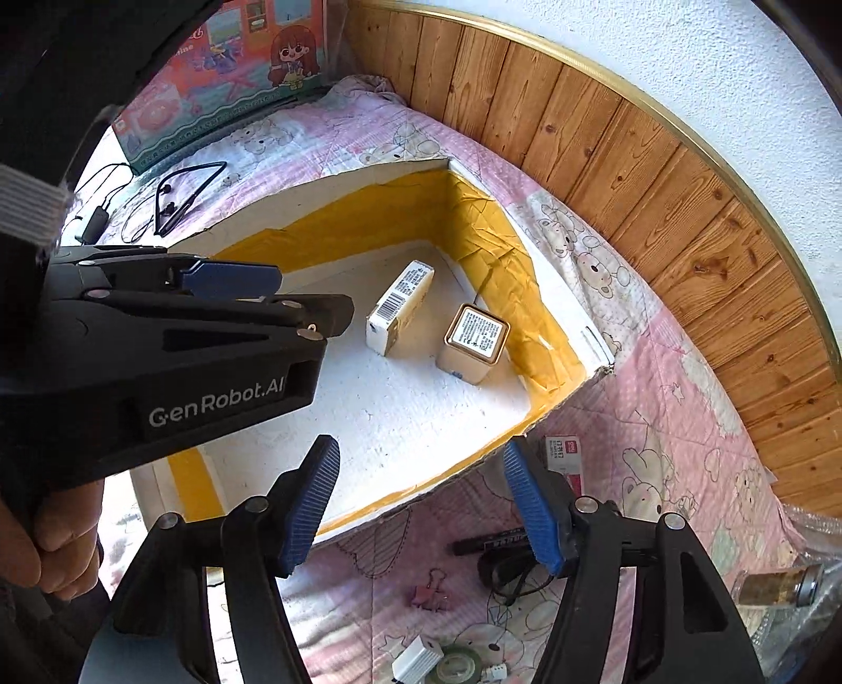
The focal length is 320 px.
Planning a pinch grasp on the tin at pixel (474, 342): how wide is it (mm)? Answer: About 48 mm, judging by the image.
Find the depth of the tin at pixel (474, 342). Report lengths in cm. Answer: I'd estimate 25.7 cm.
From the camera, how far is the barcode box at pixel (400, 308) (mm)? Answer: 256 mm or so.
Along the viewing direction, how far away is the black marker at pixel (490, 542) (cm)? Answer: 23.2 cm or so.
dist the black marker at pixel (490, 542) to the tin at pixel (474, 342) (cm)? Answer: Just about 16.8 cm.
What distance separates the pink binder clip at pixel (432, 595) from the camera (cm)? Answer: Close to 21.8 cm.
